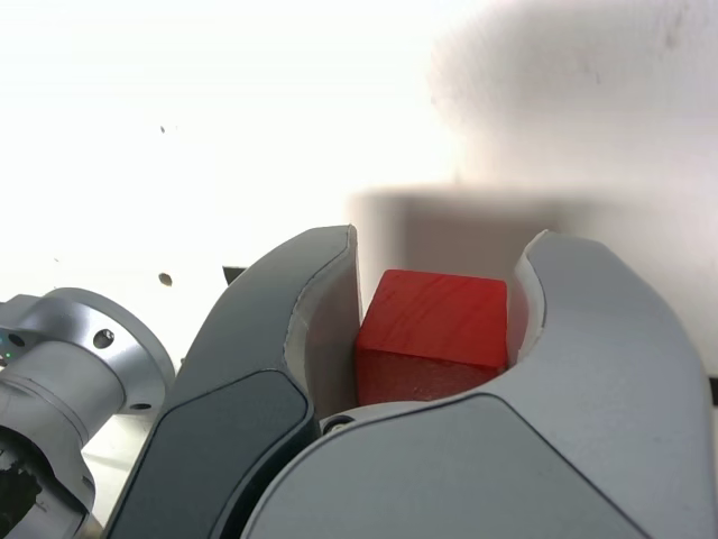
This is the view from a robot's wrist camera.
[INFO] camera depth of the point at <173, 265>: 236 mm
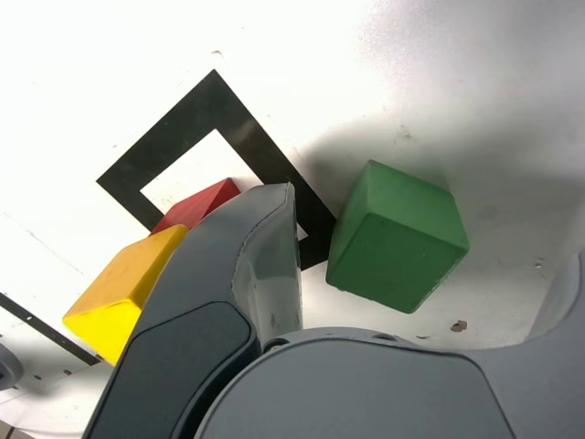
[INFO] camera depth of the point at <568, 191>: 147 mm
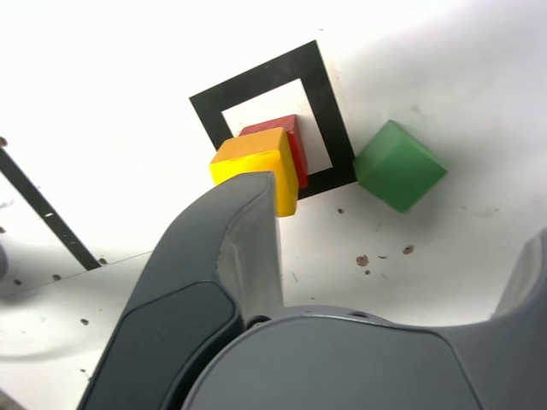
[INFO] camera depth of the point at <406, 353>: 54 mm
